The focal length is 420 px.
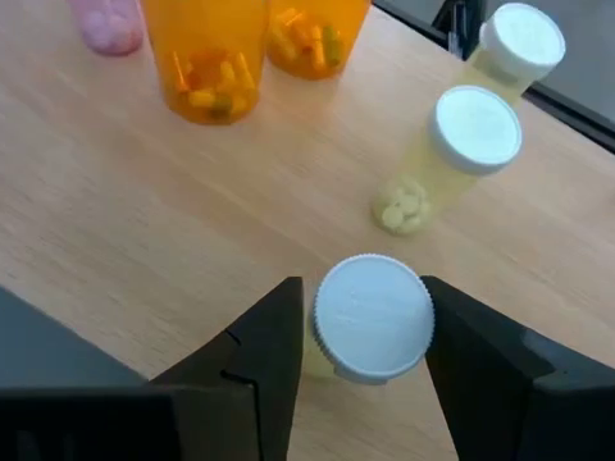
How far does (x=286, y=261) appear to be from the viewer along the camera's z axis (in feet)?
0.489

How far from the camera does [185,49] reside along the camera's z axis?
0.429 ft

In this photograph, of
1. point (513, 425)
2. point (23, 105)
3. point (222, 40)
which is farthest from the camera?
point (23, 105)

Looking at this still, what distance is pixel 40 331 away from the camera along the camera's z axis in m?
0.173

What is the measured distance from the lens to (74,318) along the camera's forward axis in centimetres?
13.3

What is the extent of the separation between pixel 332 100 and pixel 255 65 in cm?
4.3

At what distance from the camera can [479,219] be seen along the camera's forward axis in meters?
0.168

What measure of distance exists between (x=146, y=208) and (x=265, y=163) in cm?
4.6

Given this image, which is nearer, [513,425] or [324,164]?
[513,425]

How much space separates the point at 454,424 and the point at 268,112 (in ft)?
0.431

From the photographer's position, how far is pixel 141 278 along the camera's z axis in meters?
0.140

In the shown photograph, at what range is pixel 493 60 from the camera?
0.423 ft

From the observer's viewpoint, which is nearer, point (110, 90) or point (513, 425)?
point (513, 425)

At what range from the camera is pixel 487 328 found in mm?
76

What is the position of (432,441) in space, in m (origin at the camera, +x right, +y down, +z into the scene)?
(0.041, 0.069, 0.134)

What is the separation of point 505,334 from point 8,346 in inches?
7.18

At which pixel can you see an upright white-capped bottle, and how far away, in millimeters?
[370, 315], 92 millimeters

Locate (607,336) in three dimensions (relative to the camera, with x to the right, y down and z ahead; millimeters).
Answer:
(119, 42, 158)

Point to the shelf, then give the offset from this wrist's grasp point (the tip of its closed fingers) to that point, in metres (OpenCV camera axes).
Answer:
(78, 231), offset (-0.093, -0.018, 0.034)
